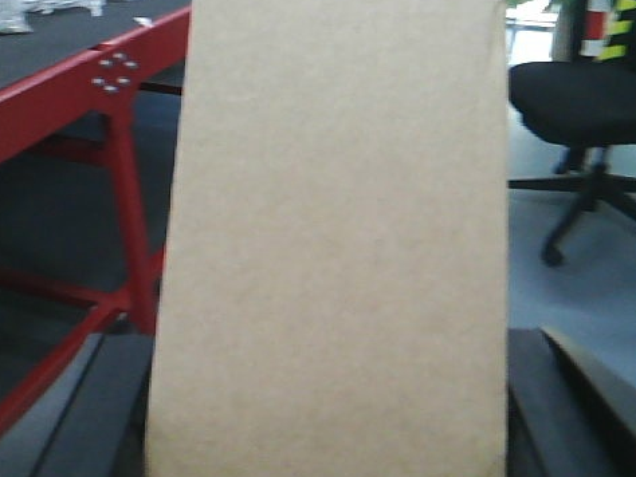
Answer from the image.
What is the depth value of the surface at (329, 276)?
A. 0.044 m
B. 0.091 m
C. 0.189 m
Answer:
B. 0.091 m
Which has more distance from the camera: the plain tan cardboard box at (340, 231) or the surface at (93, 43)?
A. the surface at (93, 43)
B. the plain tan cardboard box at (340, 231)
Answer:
A. the surface at (93, 43)
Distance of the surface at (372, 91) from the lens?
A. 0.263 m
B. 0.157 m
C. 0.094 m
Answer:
C. 0.094 m
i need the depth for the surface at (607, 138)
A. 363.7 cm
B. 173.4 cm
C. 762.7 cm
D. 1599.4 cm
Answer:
B. 173.4 cm
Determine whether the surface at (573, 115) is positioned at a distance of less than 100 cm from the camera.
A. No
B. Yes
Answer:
A. No
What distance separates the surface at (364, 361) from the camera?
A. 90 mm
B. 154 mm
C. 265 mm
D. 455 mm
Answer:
A. 90 mm
